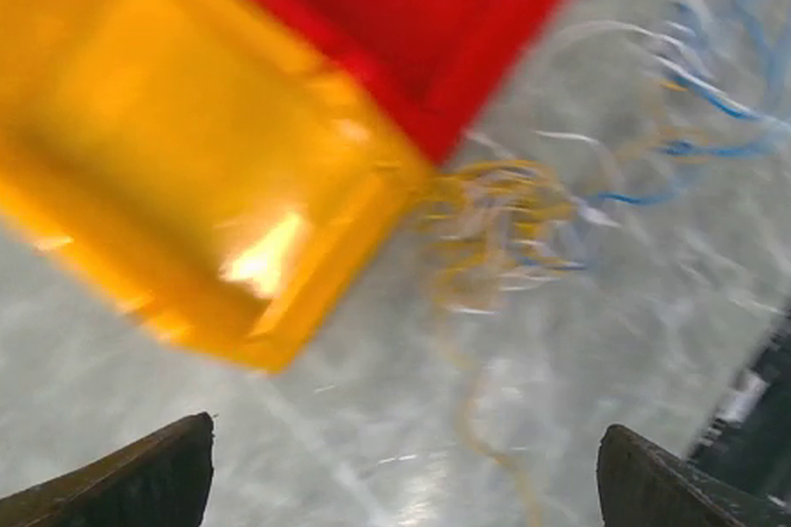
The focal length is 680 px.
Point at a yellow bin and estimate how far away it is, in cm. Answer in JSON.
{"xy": [174, 147], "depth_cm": 32.2}
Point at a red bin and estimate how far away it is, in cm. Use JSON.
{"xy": [426, 21], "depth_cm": 31.8}
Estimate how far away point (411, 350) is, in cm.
34.7
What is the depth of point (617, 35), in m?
0.326
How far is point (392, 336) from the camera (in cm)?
34.5
